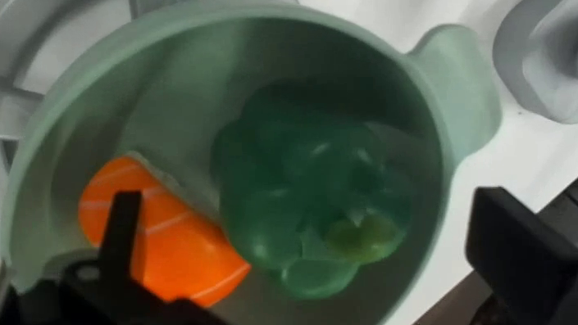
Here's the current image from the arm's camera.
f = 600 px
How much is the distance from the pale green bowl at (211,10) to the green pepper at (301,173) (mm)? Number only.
48
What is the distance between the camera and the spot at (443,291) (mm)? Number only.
295
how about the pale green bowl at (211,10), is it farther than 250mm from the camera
nope
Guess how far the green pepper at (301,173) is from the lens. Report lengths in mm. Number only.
152
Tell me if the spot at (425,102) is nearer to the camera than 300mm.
yep
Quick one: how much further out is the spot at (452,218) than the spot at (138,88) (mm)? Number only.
114
